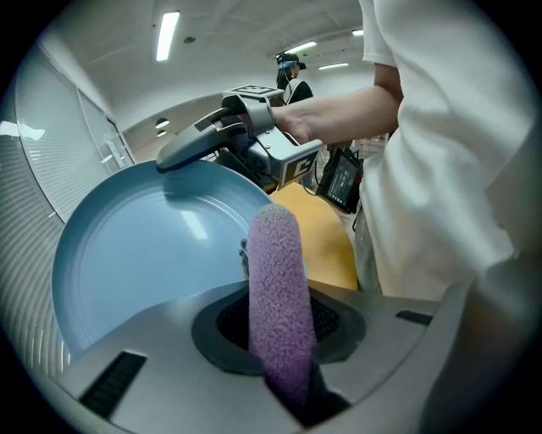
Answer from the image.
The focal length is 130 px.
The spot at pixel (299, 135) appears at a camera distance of 14.3 cm.
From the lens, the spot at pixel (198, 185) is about 13.6 cm away.
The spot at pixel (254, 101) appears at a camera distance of 12.3 cm.
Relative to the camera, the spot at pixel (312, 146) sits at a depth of 12.4 cm.
